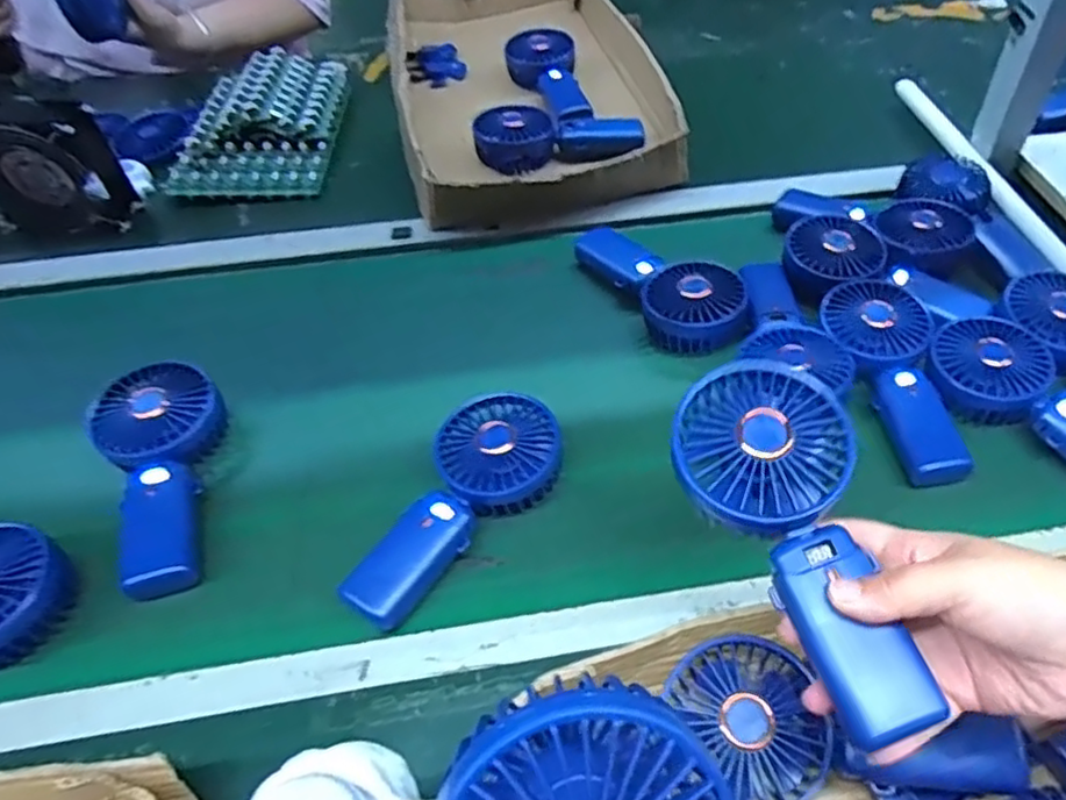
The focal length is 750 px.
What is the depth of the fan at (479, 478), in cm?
51.9
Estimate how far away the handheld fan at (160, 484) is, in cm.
53.6
